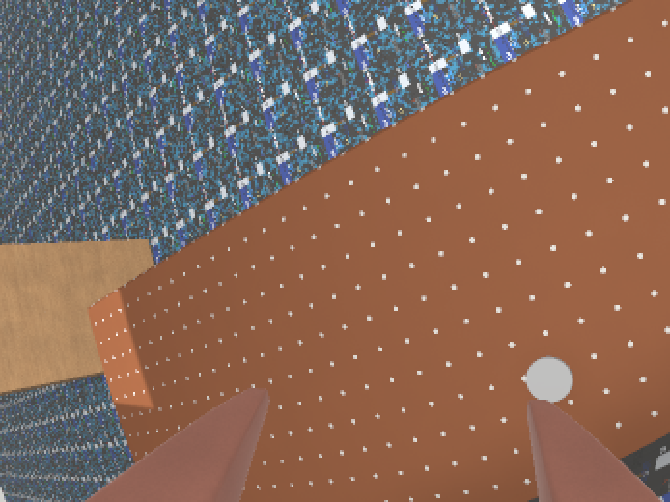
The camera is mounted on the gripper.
farther from camera: the point at [55, 398] or the coin at [549, 379]? Looks like the point at [55, 398].
I'm wondering how far the point at [645, 203] is from the coin at [549, 379]. In cm, please. I'd say 7.6 centimetres.
What is the distance between the camera and the point at [390, 134]? In cm, please. Maybe 22.3 centimetres.
Check the photo: how much farther is the point at [141, 406] than the point at [582, 27]? In cm, please. Around 19.1 centimetres, I think.
Need depth of the point at [645, 203] from the camera. In cm, please. About 16.3 centimetres.
I need to know which is nearer the camera, the point at [286, 209] or the point at [634, 72]. Going with the point at [634, 72].
The point at [582, 27] is how far from the point at [141, 406]? In cm, please. Roughly 35.9 centimetres.
